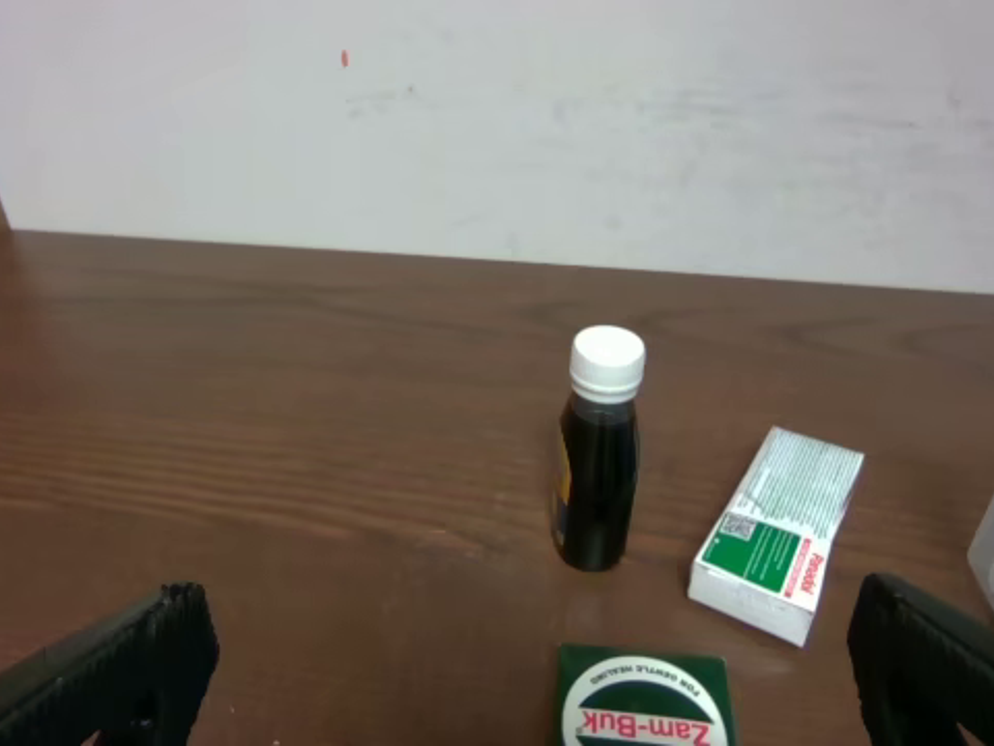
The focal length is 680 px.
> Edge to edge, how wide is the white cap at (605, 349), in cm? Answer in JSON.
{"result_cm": 2.8}
